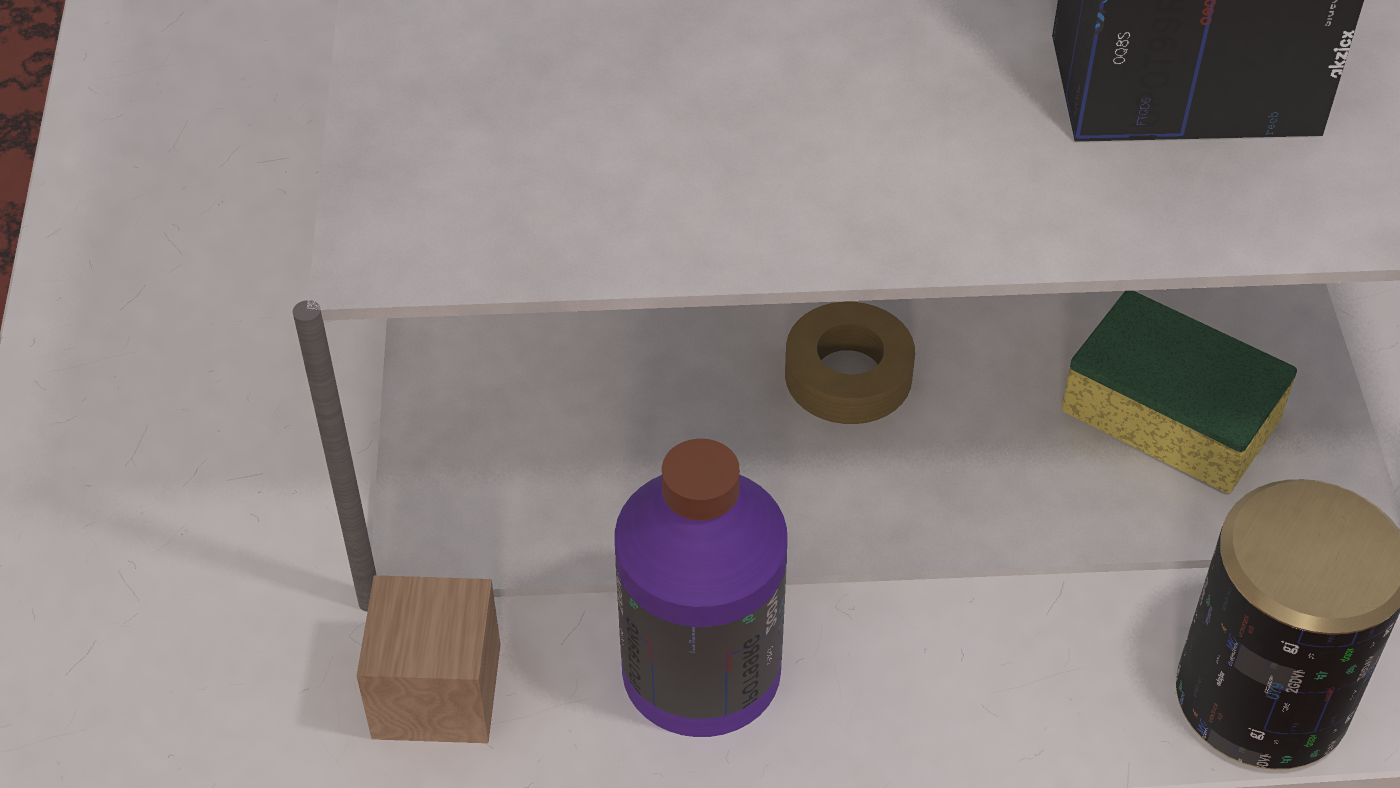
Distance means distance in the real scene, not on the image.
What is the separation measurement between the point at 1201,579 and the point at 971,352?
160 mm

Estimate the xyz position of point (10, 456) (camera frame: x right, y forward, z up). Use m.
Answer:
(-0.325, 0.982, -0.029)

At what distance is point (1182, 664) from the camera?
2.889 ft

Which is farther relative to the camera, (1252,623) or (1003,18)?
(1003,18)

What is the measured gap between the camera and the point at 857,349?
1.01 metres

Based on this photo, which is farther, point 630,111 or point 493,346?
point 493,346

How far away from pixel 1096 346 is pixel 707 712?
0.26 meters

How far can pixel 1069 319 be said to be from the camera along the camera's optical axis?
102.8cm

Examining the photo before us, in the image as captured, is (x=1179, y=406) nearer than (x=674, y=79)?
No

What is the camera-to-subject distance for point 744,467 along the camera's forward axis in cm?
96.8

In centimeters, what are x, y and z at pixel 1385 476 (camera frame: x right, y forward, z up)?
(31.8, 96.4, -3.8)

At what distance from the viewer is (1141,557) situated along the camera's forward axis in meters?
0.93

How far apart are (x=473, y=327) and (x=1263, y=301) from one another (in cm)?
39.2

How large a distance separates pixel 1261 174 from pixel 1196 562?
0.642 ft

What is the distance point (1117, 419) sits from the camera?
0.97 metres

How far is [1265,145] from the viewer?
83.7cm

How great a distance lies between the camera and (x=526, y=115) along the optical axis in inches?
33.46
